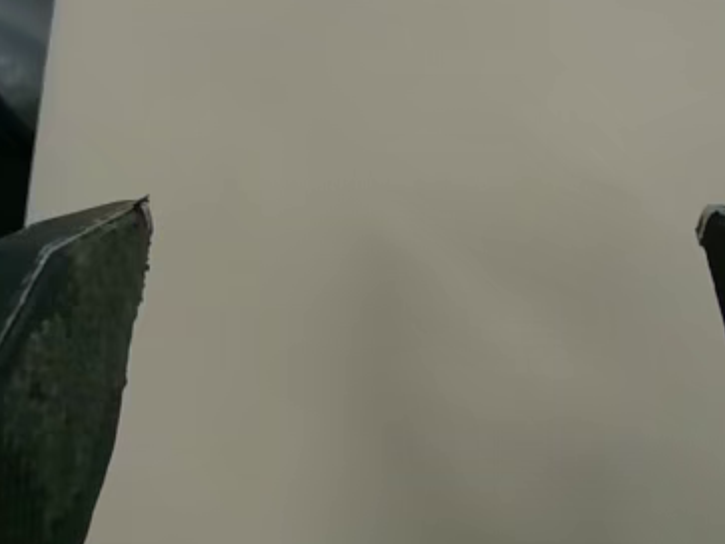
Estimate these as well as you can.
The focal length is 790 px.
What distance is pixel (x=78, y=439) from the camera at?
7.4 centimeters
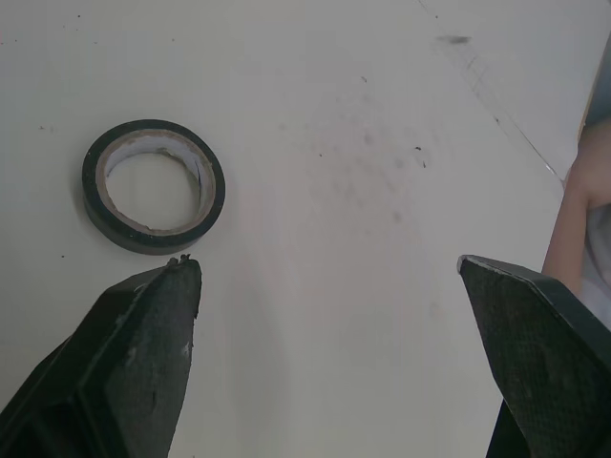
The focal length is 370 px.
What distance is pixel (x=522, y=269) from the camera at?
7.9 centimeters
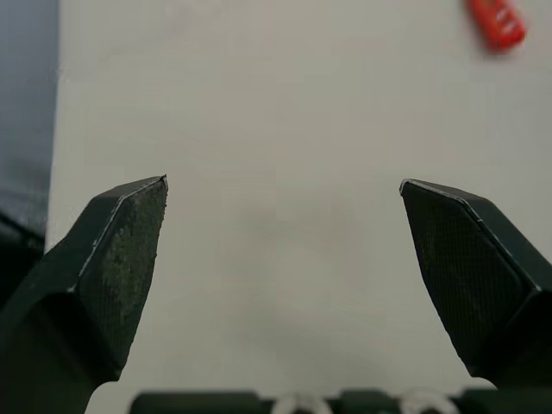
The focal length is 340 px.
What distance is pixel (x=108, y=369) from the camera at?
6.5 centimeters
